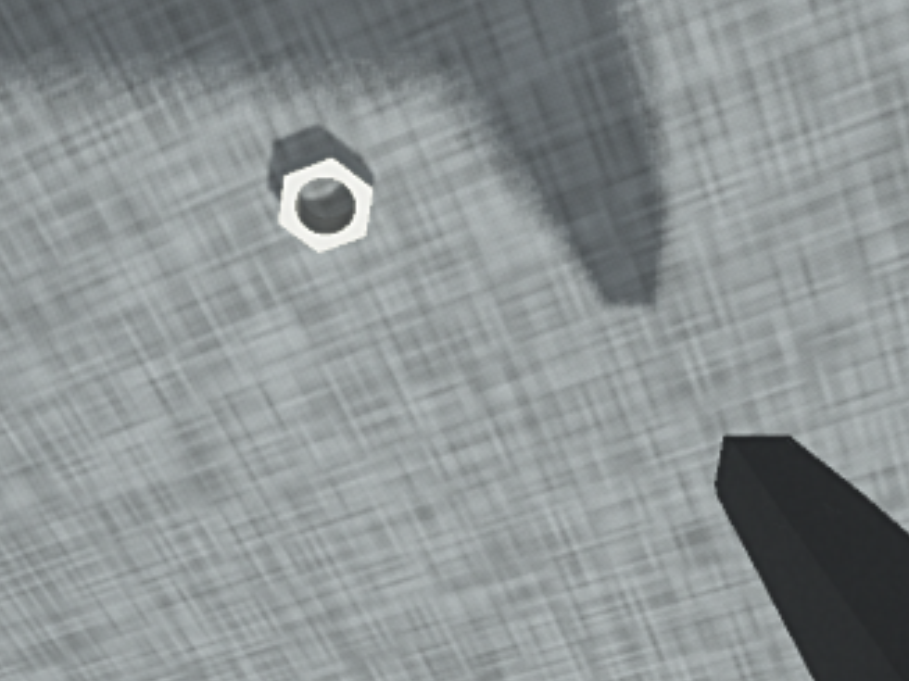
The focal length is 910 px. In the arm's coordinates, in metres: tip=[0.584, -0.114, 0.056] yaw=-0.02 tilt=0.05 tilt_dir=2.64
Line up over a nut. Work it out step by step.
Nut: at (326, 226)
Where the gripper would land: (355, 348)
Error right in the image ≈ -0.004 m
Error up in the image ≈ 0.022 m
Image right, in the arm's axes = (cos(yaw), sin(yaw)) = (cos(-0.02), sin(-0.02)) = (1.000, -0.020)
Image up, in the arm's axes = (-sin(yaw), cos(yaw)) = (0.020, 1.000)
Move = error right × image right + error up × image up = -0.004 × (1.000, -0.020) + 0.022 × (0.020, 1.000) = (-0.004, 0.022) m
Goal = tip + move = (0.584, -0.114) + (-0.004, 0.022) = (0.580, -0.092) m
Distance to move = √((-0.004)² + 0.022²) = 0.022 m
Lined up already (within 0.02 m)? 0.022 ≥ 0.02, so no
